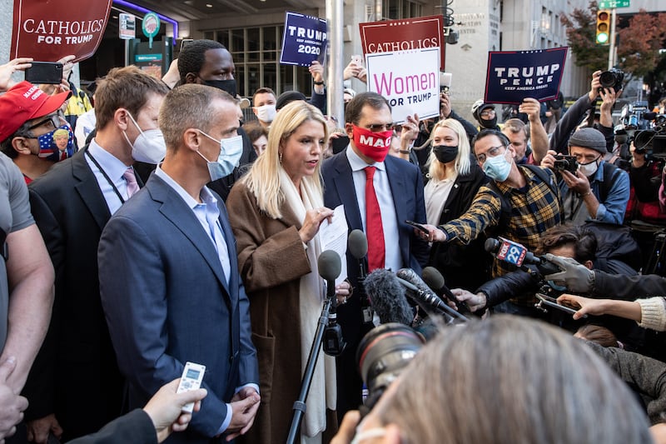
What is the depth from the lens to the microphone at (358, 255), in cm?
261.5
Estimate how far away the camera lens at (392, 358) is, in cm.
115.8
